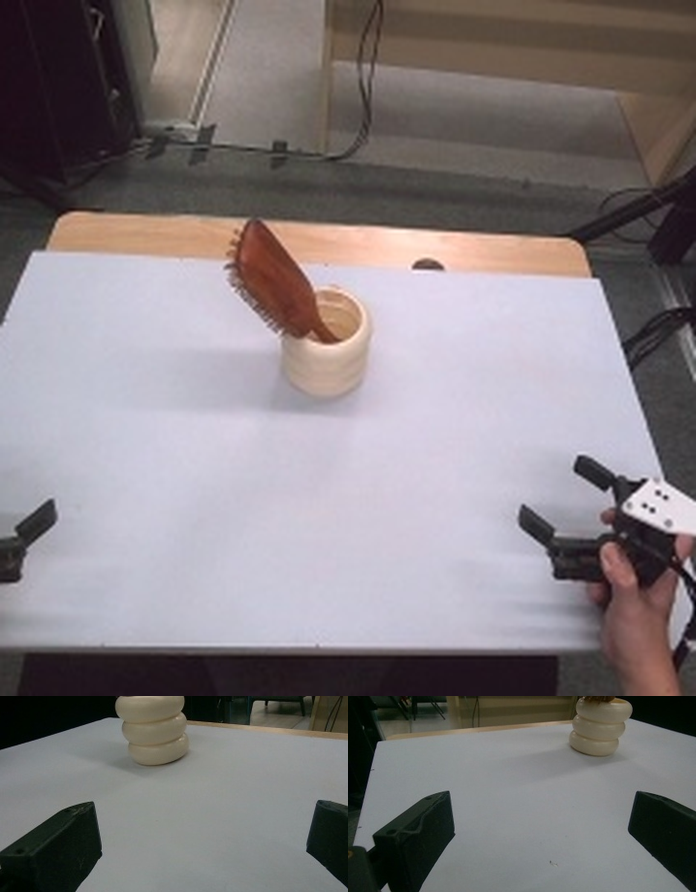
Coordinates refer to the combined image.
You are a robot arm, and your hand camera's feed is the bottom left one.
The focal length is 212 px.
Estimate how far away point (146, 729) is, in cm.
29.8
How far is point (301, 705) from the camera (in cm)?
298.4
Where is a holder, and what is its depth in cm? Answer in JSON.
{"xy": [153, 729], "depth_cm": 29.8}
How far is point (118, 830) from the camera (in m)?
0.217
